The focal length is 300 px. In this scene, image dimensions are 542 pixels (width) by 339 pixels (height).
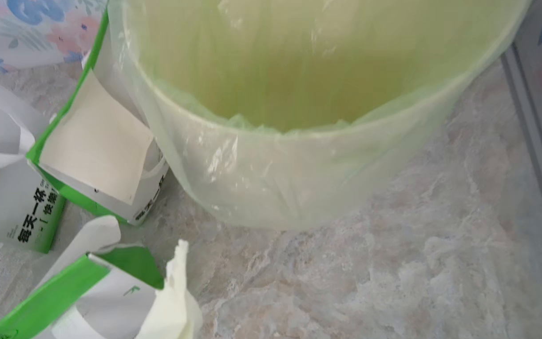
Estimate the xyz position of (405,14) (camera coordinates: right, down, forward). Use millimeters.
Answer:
(118, -131, 332)

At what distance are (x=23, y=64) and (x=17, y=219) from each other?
16.68 inches

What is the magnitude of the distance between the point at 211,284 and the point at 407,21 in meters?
0.37

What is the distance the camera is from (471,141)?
0.52 m

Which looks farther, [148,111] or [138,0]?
[138,0]

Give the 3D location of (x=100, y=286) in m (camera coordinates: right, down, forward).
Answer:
(-0.130, 0.083, 0.199)

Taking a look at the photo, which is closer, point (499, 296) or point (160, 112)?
point (160, 112)

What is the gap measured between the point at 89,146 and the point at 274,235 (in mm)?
286

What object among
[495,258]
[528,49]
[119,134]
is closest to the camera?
[119,134]

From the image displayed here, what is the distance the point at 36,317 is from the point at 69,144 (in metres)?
0.14

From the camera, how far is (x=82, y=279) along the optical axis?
0.596 feet

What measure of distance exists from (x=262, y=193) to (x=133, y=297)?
167mm

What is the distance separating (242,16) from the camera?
1.160ft

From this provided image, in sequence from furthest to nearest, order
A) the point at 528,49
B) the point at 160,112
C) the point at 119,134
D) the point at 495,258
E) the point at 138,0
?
the point at 528,49 → the point at 495,258 → the point at 119,134 → the point at 138,0 → the point at 160,112

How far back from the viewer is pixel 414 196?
0.48m

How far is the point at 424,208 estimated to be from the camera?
47.8 cm

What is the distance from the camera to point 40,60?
603 mm

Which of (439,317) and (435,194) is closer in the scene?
(439,317)

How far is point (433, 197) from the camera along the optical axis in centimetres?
48.5

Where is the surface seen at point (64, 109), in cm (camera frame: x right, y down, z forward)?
(-18.0, -5.0, 23.2)

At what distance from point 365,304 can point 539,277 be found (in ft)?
0.66

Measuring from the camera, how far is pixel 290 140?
6.79 inches

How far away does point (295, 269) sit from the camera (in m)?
0.44
